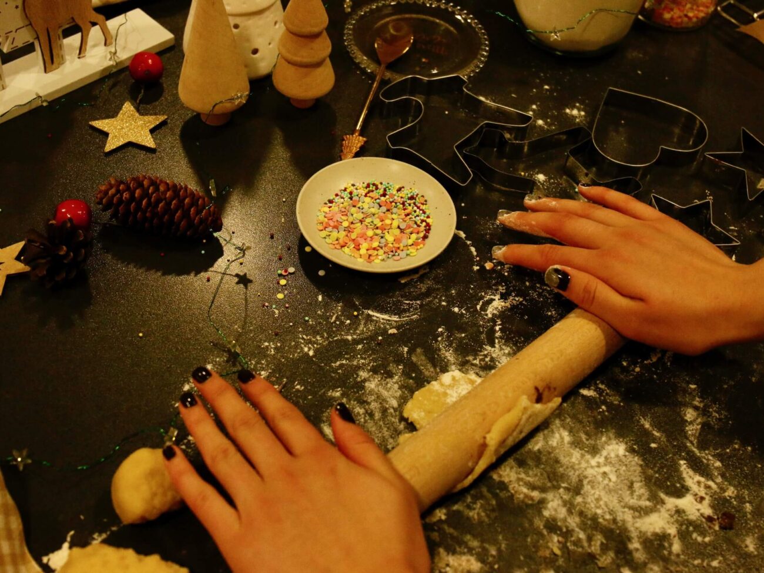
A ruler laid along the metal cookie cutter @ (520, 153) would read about 136mm.
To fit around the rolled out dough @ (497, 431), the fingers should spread 74mm.
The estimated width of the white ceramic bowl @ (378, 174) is 112mm.
